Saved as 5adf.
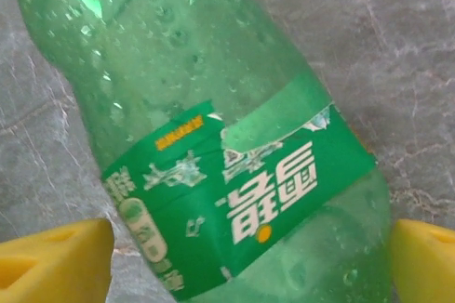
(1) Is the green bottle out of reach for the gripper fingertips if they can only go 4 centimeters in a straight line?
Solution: no
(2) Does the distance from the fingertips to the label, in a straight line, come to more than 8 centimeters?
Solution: no
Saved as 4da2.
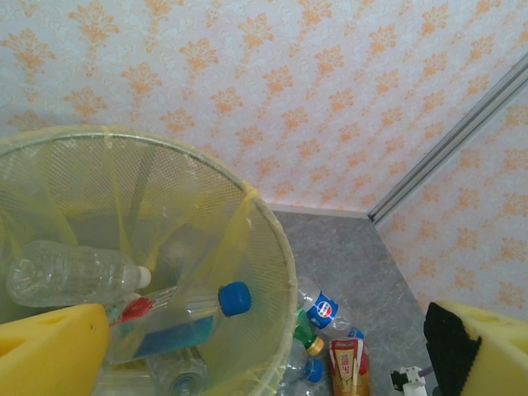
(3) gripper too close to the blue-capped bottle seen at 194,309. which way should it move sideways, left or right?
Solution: right
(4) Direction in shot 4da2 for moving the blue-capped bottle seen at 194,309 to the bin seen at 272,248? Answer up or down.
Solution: up
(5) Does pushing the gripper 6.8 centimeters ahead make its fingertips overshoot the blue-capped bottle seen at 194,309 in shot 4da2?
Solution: no
